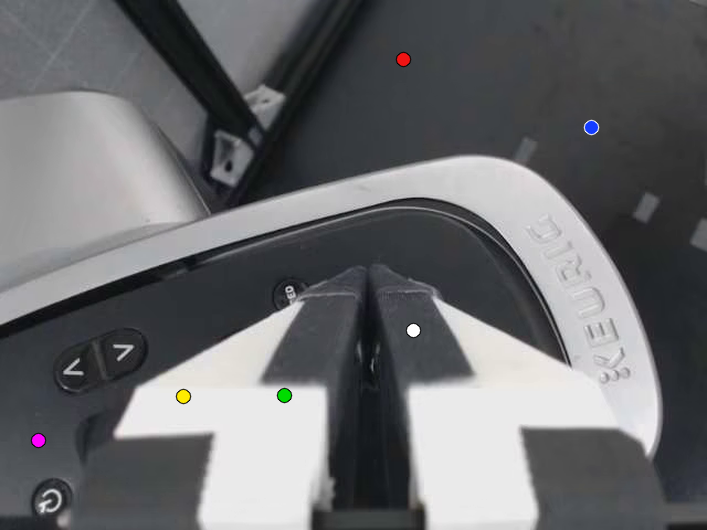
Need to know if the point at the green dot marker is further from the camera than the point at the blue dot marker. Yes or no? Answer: no
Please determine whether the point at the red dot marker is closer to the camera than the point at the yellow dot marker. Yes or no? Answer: no
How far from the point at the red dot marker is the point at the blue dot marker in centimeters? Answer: 13.6
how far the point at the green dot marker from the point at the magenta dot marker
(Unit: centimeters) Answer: 11.0
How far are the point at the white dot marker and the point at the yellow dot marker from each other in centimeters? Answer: 3.2
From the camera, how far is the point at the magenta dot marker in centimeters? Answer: 15.3
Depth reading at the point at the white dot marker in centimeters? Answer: 8.9
